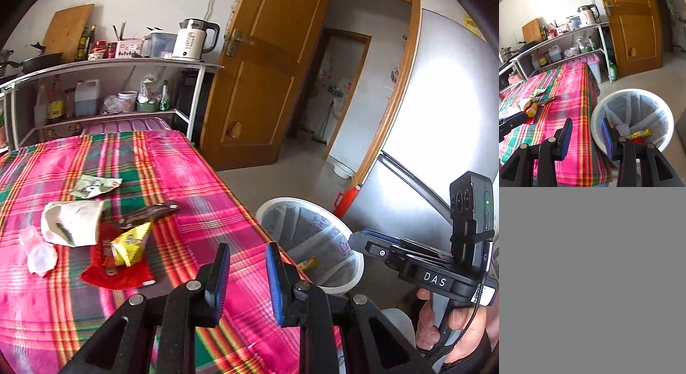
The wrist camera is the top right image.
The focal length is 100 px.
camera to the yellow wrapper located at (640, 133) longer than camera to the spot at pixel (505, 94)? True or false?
False
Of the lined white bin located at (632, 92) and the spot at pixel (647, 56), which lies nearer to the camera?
The lined white bin located at (632, 92)
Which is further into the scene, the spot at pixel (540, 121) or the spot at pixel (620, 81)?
The spot at pixel (620, 81)
